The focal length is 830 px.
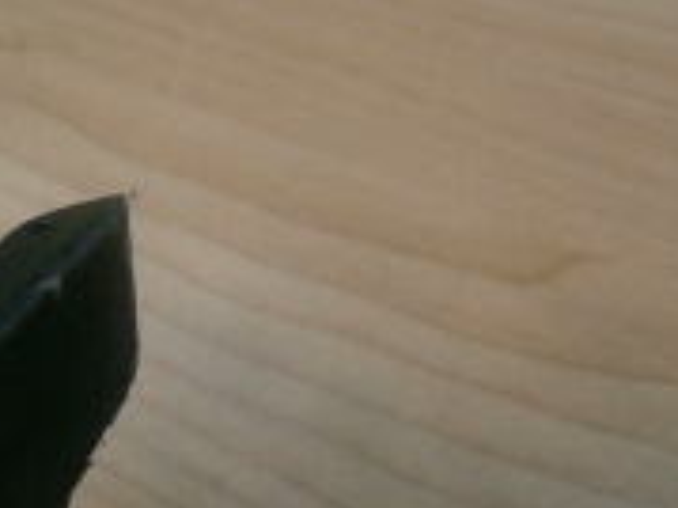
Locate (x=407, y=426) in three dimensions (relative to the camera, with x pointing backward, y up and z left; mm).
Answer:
(-135, -28, -11)

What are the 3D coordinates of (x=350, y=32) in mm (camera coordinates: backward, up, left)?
(-197, 54, -3)

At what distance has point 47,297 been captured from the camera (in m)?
0.076

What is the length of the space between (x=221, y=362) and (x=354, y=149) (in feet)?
0.183

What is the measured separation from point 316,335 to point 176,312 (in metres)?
0.025

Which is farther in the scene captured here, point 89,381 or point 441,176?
point 441,176

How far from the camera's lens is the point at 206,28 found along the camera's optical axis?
7.76 inches

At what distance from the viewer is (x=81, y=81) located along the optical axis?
7.25 inches

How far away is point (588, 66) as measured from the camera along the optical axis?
0.192m

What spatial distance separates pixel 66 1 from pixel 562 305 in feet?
0.458

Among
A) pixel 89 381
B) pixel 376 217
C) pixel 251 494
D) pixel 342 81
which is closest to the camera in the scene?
pixel 89 381

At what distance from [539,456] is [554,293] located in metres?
0.033

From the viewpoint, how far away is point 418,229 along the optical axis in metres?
0.160

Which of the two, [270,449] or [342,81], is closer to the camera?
[270,449]

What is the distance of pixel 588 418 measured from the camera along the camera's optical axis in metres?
0.136

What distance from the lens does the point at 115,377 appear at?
9.3 centimetres

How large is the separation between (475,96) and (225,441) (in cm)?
9.6

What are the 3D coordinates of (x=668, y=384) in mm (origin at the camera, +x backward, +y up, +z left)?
(-141, -22, -57)

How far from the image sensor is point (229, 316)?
0.147m

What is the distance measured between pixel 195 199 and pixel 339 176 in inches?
1.15

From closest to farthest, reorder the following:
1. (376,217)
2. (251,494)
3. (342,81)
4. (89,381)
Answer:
(89,381) → (251,494) → (376,217) → (342,81)

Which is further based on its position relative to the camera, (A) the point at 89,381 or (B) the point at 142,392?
(B) the point at 142,392

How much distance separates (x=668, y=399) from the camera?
0.139m
